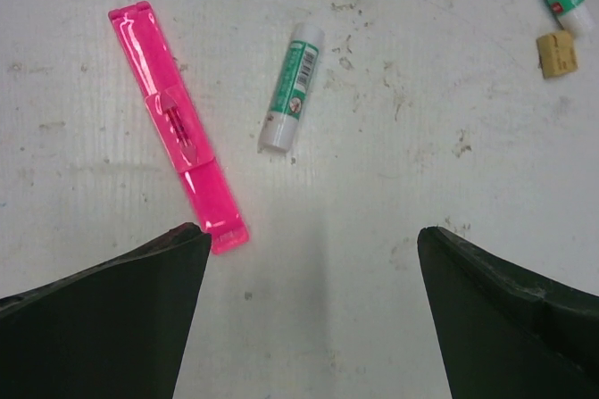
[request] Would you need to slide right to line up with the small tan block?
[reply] yes
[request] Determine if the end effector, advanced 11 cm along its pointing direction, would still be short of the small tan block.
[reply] yes
